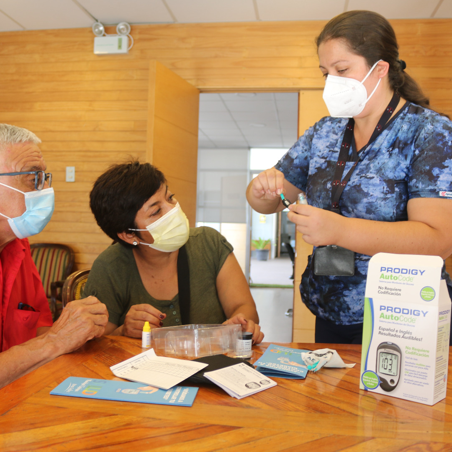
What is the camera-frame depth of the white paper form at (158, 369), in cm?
99.8
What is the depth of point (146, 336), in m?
1.25
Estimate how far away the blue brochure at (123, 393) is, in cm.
87.7
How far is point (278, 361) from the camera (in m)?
1.06
